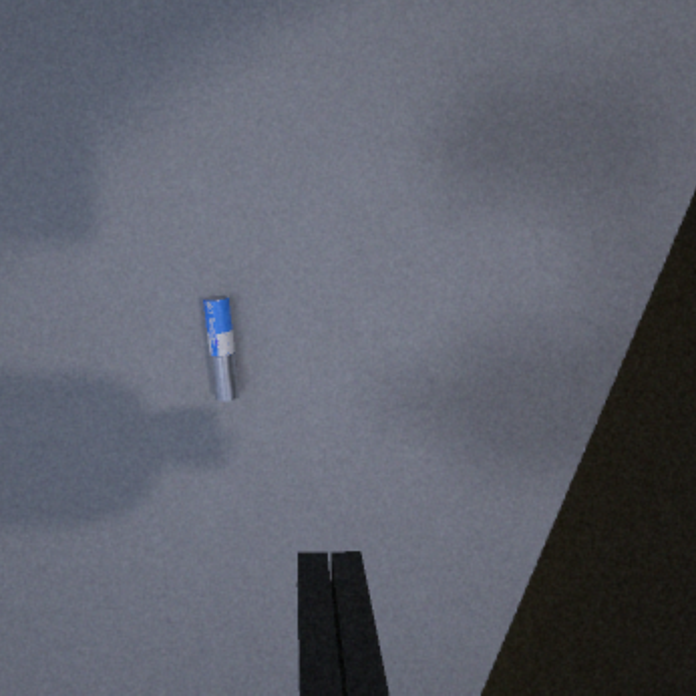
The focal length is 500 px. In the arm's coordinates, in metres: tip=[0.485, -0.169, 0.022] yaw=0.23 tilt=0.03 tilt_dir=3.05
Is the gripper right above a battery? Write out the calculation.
Battery: at (222, 349)
Where the gripper would land: (318, 398)
Gap right in the picture ≈ -0.041 m
Gap up in the picture ≈ 0.025 m
Picture right, in the arm's axes = (cos(yaw), sin(yaw)) = (cos(0.23), sin(0.23)) = (0.974, 0.228)
Picture up, in the arm's axes = (-sin(yaw), cos(yaw)) = (-0.228, 0.974)
Move = gap right × picture right + gap up × picture up = -0.041 × (0.974, 0.228) + 0.025 × (-0.228, 0.974) = (-0.046, 0.015) m
Target = tip + move = (0.485, -0.169) + (-0.046, 0.015) = (0.439, -0.154) m
Distance to move = √((-0.046)² + 0.015²) = 0.048 m
Lined up (within 0.02 m)? 0.048 ≥ 0.02, so no
